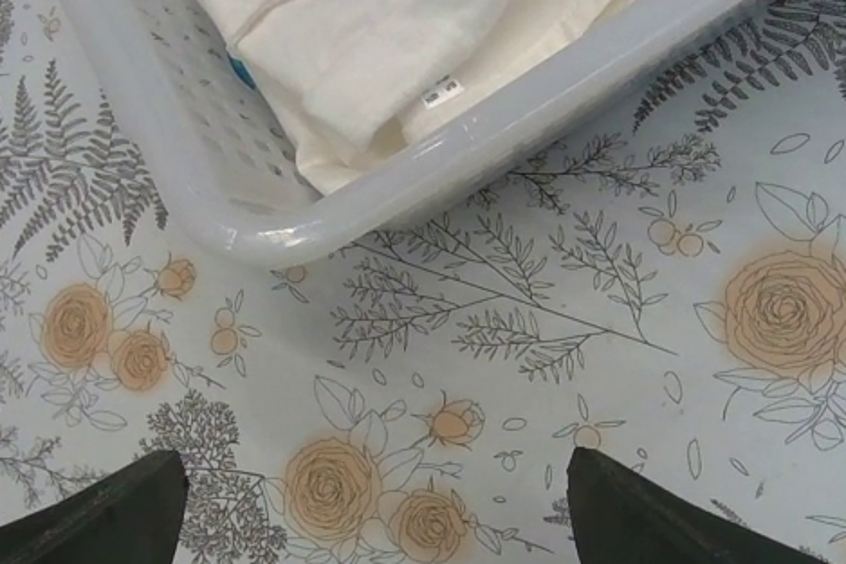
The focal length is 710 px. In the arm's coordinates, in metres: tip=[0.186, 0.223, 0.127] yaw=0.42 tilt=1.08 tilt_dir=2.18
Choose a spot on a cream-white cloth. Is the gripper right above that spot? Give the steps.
Cream-white cloth: pixel (347, 26)
Going straight down, the gripper lands at: (487, 480)
Error right in the image ≈ -0.021 m
Error up in the image ≈ 0.133 m
Image right, in the arm's axes = (cos(yaw), sin(yaw)) = (cos(0.42), sin(0.42)) = (0.913, 0.408)
Image up, in the arm's axes = (-sin(yaw), cos(yaw)) = (-0.408, 0.913)
Move = error right × image right + error up × image up = -0.021 × (0.913, 0.408) + 0.133 × (-0.408, 0.913) = (-0.073, 0.113) m
New position = tip + move = (0.186, 0.223) + (-0.073, 0.113) = (0.113, 0.336) m
Distance to move = √((-0.073)² + 0.113²) = 0.135 m
Lined up (within 0.02 m)? 0.135 ≥ 0.02, so no
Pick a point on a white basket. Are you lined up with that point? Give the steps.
White basket: pixel (219, 152)
Going straight down, the gripper lands at: (487, 480)
Error right in the image ≈ -0.055 m
Error up in the image ≈ 0.092 m
Image right, in the arm's axes = (cos(yaw), sin(yaw)) = (cos(0.42), sin(0.42)) = (0.913, 0.408)
Image up, in the arm's axes = (-sin(yaw), cos(yaw)) = (-0.408, 0.913)
Move = error right × image right + error up × image up = -0.055 × (0.913, 0.408) + 0.092 × (-0.408, 0.913) = (-0.088, 0.062) m
New position = tip + move = (0.186, 0.223) + (-0.088, 0.062) = (0.098, 0.285) m
Distance to move = √((-0.088)² + 0.062²) = 0.108 m
Lined up (within 0.02 m)? 0.108 ≥ 0.02, so no
